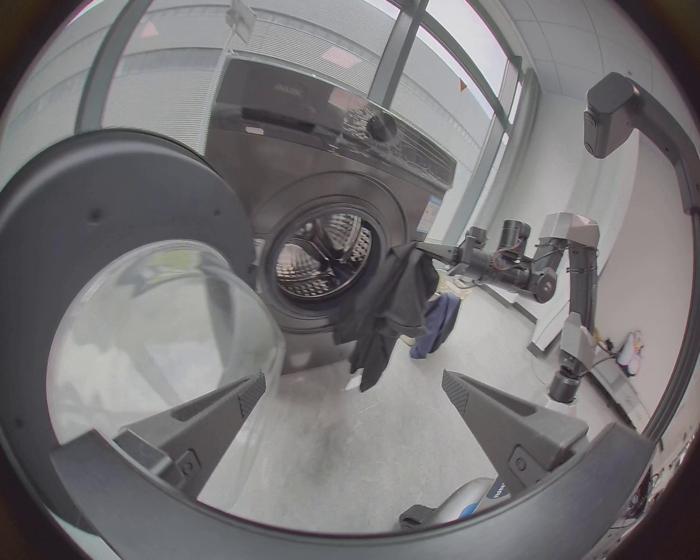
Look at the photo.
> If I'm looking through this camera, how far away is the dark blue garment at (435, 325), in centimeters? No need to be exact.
The camera is 79 centimeters from the dark blue garment at (435, 325).
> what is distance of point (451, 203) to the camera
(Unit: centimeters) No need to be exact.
I'd say 182 centimeters.
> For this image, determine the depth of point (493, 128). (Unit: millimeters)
The camera is 1299 millimeters from point (493, 128).
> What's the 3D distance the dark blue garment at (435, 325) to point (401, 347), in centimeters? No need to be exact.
25 centimeters
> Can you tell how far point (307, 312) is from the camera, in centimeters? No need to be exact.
Depth: 52 centimeters.
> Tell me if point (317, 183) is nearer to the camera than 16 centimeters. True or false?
false
